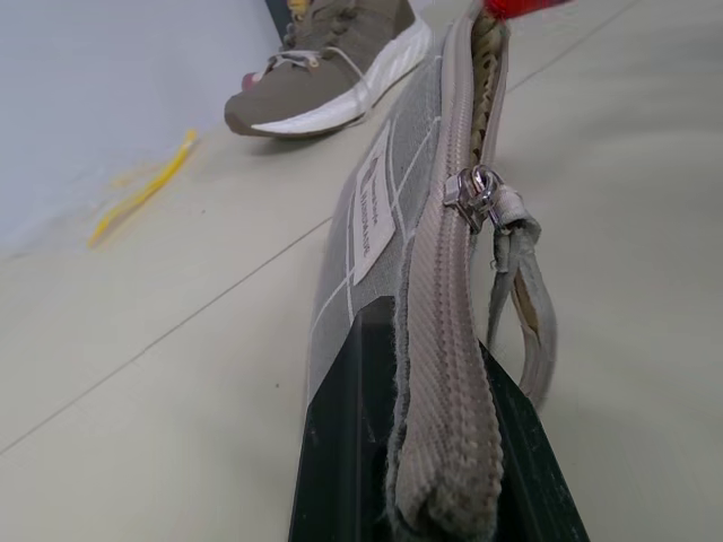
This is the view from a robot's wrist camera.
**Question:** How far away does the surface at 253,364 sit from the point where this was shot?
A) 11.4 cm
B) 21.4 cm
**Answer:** B) 21.4 cm

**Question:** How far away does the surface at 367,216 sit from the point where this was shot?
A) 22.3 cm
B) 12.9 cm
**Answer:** B) 12.9 cm

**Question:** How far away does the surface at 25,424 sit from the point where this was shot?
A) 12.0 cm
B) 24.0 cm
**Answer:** B) 24.0 cm

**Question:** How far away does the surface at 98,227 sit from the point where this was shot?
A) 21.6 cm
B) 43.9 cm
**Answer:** B) 43.9 cm

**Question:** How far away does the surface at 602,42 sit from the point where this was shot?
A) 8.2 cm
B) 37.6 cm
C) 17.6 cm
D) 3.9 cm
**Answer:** B) 37.6 cm

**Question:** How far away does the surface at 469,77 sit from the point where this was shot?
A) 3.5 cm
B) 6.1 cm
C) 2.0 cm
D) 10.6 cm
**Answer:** D) 10.6 cm

